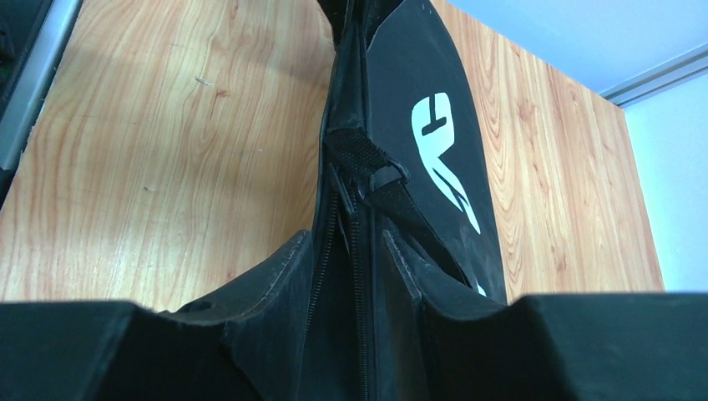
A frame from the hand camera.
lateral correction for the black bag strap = Right
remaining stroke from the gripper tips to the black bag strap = 3 cm
